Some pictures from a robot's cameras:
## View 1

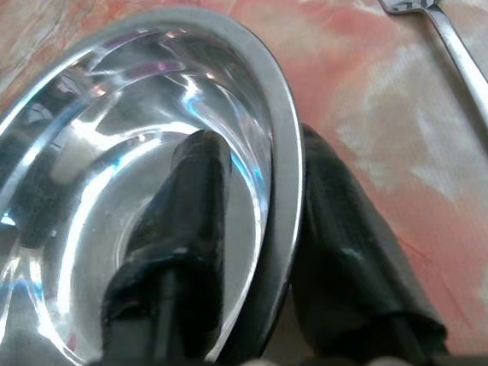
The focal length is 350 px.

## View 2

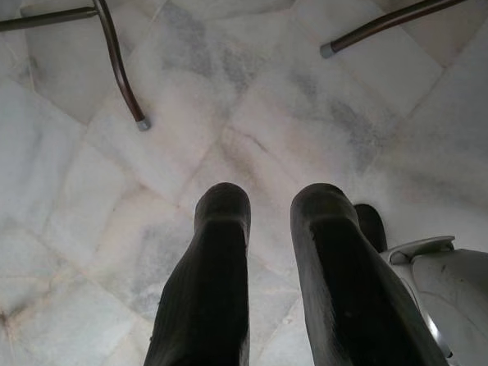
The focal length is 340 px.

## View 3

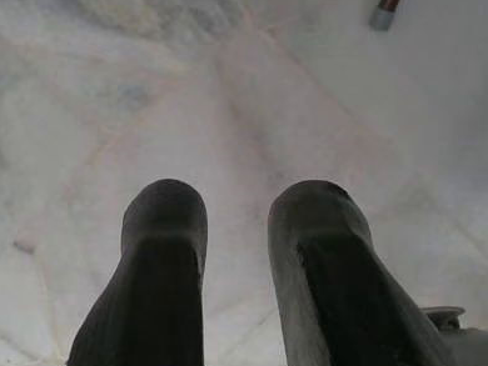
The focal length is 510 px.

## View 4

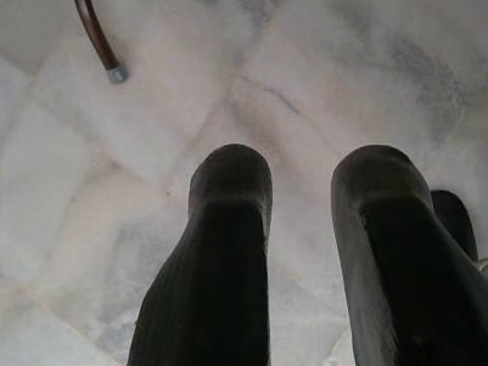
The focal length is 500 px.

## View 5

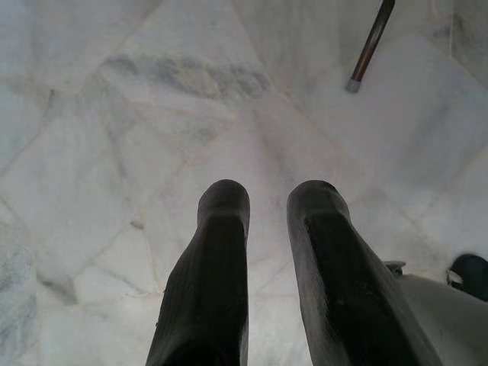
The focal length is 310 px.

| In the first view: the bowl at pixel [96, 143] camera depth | 16.3 cm. |
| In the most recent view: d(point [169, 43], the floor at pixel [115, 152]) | 25.3 cm. |
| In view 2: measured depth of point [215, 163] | 63.8 cm. |
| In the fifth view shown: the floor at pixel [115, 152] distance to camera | 65.0 cm. |
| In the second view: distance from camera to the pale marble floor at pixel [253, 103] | 62.6 cm. |
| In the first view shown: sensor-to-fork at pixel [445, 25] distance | 12.3 cm. |
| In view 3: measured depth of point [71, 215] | 61.3 cm. |
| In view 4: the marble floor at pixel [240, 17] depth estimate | 63.0 cm. |
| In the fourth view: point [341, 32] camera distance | 60.2 cm. |
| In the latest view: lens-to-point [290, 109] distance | 60.5 cm. |
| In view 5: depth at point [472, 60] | 57.4 cm. |
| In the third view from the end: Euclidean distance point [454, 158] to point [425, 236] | 9.6 cm. |
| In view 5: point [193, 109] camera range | 62.8 cm. |
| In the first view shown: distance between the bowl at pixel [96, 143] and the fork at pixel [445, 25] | 15.2 cm. |
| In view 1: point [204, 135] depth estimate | 8.2 cm. |
